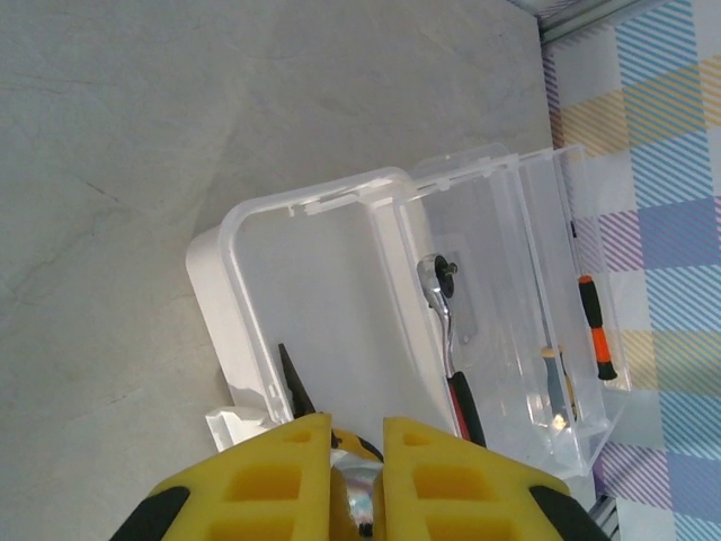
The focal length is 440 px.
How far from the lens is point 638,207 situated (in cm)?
63.2

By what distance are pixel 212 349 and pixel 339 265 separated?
0.389ft

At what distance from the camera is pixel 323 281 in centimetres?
33.5

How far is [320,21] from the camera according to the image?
0.355 meters

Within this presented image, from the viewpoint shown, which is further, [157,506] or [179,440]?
[179,440]

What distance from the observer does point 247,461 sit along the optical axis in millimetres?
70

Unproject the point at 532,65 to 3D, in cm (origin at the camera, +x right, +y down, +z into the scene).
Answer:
(24.6, -28.4, 60.5)

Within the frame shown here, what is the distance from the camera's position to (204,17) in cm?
28.8

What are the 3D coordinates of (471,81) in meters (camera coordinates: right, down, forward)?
(0.133, -0.216, 0.499)

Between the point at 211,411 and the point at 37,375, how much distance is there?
93 mm

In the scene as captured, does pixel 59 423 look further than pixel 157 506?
Yes

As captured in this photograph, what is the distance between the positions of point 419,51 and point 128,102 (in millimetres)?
295

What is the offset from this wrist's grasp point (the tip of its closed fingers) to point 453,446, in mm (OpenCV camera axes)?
(16, -6, -18)

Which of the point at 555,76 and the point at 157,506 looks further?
the point at 555,76

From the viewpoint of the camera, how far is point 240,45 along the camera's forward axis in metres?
0.304

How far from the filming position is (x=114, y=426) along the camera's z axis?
0.235 metres

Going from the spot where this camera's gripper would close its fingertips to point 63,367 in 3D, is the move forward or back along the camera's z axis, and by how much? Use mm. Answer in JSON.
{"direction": "forward", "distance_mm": 129}

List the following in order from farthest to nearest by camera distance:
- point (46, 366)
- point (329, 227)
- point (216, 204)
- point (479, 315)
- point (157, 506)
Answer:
1. point (479, 315)
2. point (329, 227)
3. point (216, 204)
4. point (46, 366)
5. point (157, 506)

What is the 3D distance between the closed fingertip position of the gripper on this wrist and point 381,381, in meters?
0.280

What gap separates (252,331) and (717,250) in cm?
63.5

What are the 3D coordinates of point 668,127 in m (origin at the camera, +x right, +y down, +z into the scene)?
(0.430, -0.197, 0.597)

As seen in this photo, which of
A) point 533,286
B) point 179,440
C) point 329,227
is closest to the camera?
point 179,440

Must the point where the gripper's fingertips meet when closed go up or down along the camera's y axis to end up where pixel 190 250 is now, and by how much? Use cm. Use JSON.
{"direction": "up", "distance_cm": 4.8}

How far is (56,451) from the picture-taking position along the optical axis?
217mm

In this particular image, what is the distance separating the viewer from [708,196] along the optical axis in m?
0.574

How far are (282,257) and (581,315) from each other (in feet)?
0.863
